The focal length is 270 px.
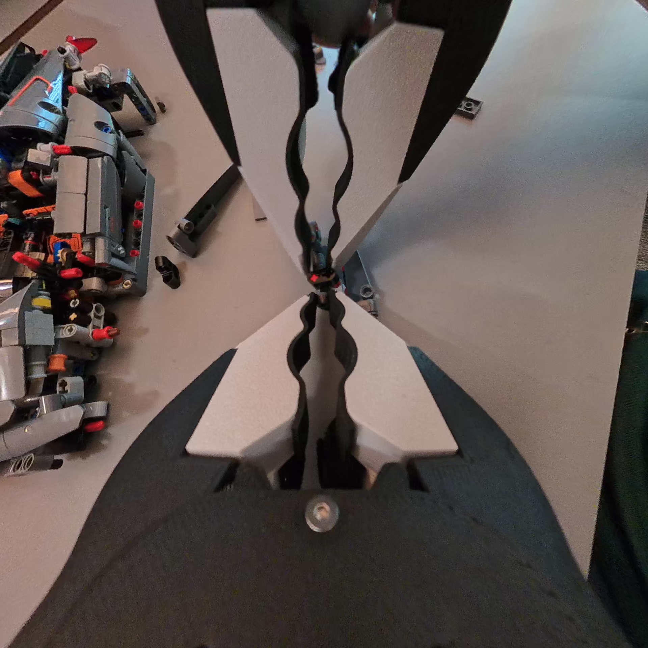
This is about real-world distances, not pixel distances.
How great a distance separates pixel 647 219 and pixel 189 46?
1.54m

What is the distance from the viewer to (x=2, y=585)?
0.440ft

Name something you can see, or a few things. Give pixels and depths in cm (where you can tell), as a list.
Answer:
- small black connector (167, 271): 17.4 cm
- white table (491, 245): 17.2 cm
- dark beam (199, 224): 18.6 cm
- small dark plate (468, 107)
- half-built grey lego model (91, 210): 15.2 cm
- grey beam (361, 284): 16.2 cm

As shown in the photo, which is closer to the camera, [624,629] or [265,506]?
[265,506]

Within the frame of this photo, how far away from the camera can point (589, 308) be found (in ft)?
0.51

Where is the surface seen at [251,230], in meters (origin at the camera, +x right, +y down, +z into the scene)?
(-0.050, -0.065, 0.190)

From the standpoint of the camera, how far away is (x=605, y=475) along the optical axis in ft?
0.46

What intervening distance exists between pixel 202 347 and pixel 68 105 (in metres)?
0.19

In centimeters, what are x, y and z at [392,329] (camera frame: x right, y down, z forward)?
(4.0, 0.3, 16.0)

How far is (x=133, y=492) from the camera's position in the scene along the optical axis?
5.6 cm

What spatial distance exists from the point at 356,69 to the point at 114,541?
12.7 cm

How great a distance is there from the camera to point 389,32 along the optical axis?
7.3 cm

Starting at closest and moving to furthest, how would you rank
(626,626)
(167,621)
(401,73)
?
(167,621), (401,73), (626,626)

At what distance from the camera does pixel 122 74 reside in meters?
0.20

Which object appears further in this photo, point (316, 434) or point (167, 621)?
point (316, 434)

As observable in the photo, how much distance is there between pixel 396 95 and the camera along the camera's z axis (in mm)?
83

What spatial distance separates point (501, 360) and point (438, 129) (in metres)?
0.12

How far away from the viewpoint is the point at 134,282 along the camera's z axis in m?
0.17
